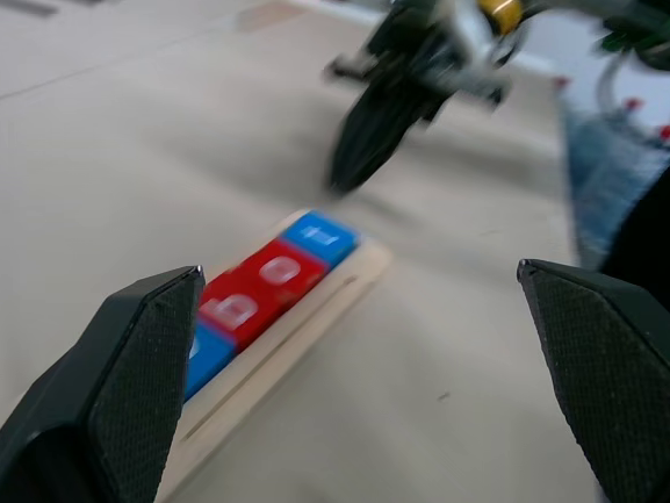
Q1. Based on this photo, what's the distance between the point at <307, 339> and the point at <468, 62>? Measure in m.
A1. approx. 0.165 metres

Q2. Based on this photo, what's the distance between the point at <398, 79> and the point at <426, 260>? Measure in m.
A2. approx. 0.101 metres

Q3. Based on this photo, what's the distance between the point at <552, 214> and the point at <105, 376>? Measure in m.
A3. approx. 0.339 metres

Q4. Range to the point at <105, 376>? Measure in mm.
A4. approx. 60 millimetres

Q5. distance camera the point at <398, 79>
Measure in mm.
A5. approx. 251 millimetres

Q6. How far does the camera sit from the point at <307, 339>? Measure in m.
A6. approx. 0.191 metres

